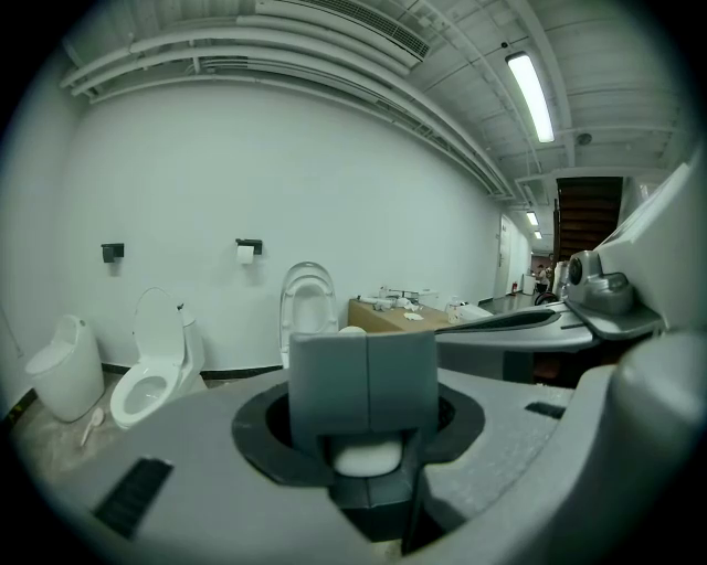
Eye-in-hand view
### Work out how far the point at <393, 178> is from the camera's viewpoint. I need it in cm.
~154.2 cm

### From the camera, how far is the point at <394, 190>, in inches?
~61.6 in

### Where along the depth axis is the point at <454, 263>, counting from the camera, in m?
~2.230 m

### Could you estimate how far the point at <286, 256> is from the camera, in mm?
~1203 mm

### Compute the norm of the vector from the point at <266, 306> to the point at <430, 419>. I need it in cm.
~133.3 cm

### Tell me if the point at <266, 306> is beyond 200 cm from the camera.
no

